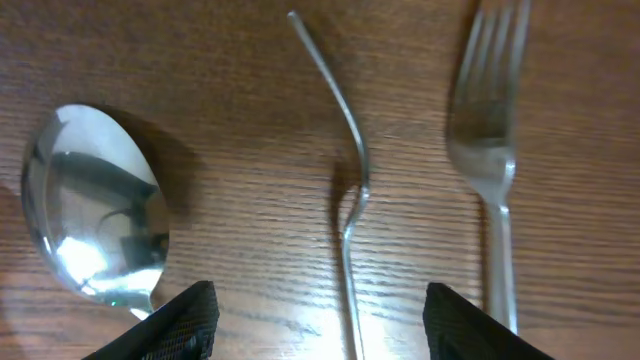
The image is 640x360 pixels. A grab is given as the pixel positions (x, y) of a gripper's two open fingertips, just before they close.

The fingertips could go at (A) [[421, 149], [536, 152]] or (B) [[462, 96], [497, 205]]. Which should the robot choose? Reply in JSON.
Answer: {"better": "A", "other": "slips"}

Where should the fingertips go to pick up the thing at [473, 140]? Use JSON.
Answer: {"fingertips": [[424, 160], [534, 147]]}

